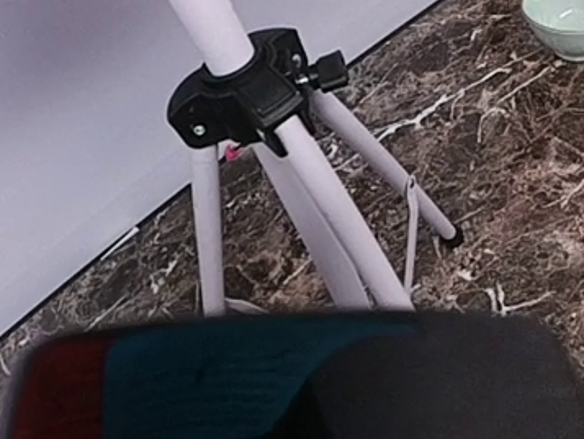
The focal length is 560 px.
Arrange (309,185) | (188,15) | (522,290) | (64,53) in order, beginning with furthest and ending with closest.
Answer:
(64,53) > (522,290) > (309,185) > (188,15)

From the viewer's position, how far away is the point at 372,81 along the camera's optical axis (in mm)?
679

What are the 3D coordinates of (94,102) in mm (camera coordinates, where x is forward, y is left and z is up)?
(578, 213, 130)

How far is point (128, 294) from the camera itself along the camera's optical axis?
58.8 cm

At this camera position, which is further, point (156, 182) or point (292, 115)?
point (156, 182)

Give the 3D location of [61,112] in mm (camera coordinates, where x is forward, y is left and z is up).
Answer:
(560, 244, 118)

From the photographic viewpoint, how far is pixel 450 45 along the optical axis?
0.674 m

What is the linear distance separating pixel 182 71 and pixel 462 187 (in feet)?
1.088

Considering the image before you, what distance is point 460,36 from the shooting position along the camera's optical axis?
676mm

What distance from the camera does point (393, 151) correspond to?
0.587 metres

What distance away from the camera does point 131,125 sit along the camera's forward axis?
24.27 inches

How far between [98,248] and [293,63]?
522mm

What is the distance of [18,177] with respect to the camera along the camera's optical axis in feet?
1.857

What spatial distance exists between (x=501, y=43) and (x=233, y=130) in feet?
1.803

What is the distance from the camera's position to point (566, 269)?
431 millimetres

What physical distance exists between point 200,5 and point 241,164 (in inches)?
19.05

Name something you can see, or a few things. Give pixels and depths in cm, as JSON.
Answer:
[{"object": "pale green bowl", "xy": [575, 17], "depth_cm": 57.4}, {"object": "black hub", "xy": [246, 99], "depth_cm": 19.1}]
